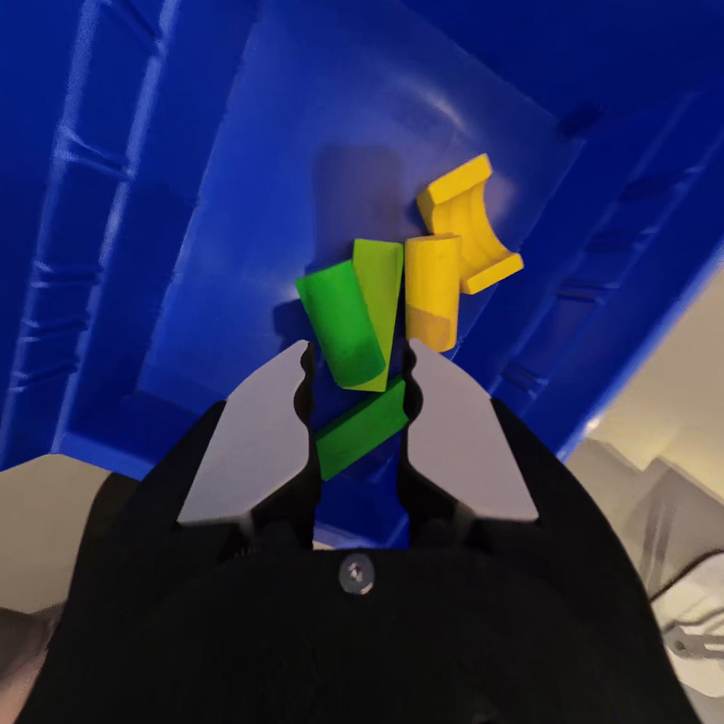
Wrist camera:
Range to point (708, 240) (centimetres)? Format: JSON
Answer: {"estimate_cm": 10.1}
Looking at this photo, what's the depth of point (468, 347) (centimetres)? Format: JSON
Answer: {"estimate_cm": 19.8}
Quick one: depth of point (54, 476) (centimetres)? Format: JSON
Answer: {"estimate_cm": 22.2}
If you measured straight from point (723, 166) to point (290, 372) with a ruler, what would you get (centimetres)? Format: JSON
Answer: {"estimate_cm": 16.6}
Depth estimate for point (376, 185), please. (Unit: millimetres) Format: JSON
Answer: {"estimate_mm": 175}
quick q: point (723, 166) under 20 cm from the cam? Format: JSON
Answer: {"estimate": true}
